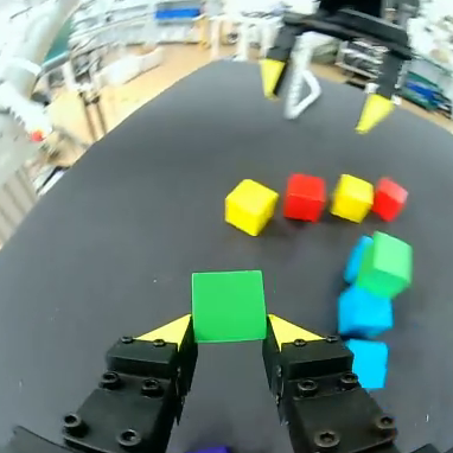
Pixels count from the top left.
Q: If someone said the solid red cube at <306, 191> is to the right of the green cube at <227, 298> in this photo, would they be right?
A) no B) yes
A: B) yes
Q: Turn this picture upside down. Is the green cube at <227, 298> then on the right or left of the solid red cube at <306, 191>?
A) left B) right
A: B) right
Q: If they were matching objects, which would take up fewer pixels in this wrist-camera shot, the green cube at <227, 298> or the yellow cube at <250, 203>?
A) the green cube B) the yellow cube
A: B) the yellow cube
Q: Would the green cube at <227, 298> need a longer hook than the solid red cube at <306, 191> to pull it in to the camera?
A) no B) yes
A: A) no
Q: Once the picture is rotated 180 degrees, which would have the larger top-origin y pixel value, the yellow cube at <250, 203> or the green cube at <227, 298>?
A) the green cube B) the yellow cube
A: B) the yellow cube
